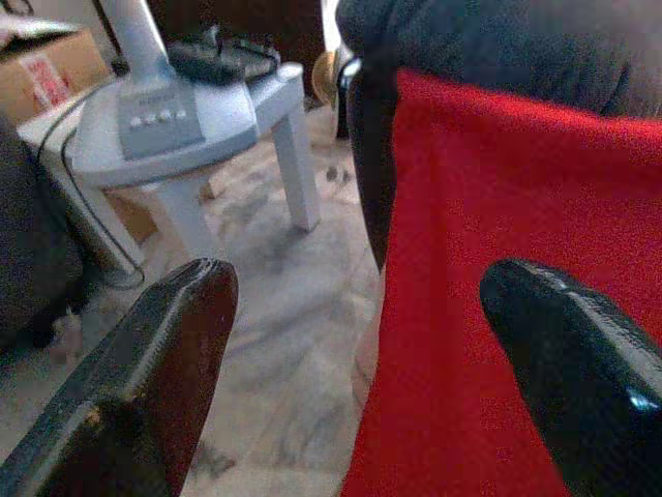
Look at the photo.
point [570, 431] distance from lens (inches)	2.7
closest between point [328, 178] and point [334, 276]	point [334, 276]
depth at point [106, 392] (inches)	2.2
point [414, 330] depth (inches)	13.9
